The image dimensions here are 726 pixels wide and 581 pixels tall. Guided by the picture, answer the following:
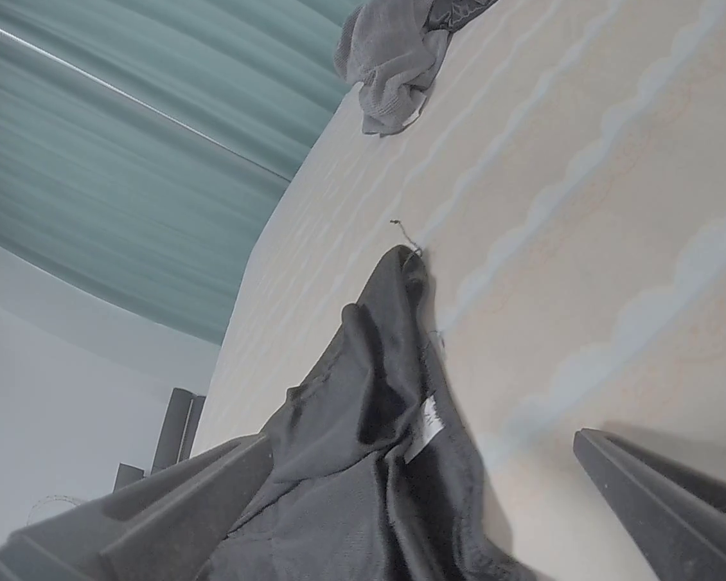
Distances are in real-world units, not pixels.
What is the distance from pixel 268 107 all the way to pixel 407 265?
1.590m

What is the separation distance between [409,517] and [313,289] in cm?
31.3

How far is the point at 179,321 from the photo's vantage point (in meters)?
2.466

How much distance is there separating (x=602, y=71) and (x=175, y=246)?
7.518 ft

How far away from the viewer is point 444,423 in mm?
147

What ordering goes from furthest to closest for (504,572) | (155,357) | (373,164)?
1. (155,357)
2. (373,164)
3. (504,572)

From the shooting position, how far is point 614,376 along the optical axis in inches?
3.43

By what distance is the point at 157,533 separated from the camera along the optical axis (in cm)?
5.1

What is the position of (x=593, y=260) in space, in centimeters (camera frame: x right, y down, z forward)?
(8.7, -1.1, 10.8)

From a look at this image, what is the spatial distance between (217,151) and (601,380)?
74.09 inches

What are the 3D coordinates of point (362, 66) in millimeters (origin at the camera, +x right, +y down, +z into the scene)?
(-7, -261, 346)

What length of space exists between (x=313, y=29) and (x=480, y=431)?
1632 millimetres

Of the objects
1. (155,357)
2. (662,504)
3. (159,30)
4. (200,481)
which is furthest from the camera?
(155,357)

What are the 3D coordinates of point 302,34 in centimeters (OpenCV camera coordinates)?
(-29.8, -110.3, 123.2)

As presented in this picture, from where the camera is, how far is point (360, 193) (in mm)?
403

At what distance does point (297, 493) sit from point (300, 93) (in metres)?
1.615

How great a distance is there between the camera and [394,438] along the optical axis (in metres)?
0.154

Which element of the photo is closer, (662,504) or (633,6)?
(662,504)

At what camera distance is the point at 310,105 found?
4.796 ft

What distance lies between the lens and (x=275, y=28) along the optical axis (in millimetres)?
1208

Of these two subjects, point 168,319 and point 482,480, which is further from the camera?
point 168,319

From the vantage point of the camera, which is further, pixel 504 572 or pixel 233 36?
pixel 233 36

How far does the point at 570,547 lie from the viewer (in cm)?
7.6
